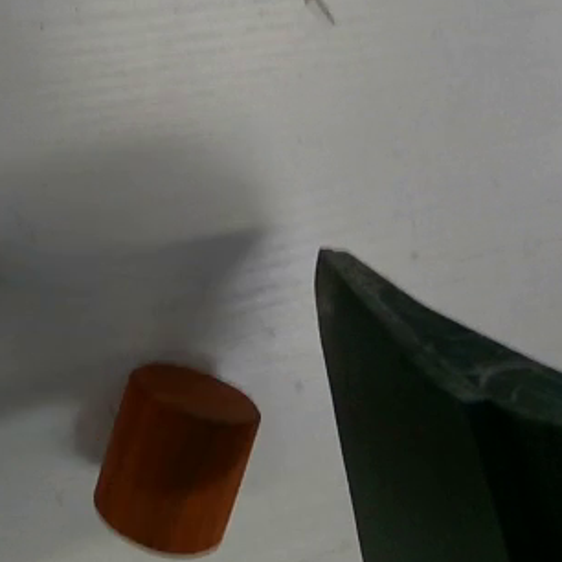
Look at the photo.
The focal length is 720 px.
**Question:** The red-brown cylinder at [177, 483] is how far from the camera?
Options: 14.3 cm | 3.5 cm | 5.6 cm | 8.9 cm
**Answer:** 14.3 cm

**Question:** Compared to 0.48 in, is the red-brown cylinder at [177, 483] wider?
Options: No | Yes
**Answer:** Yes

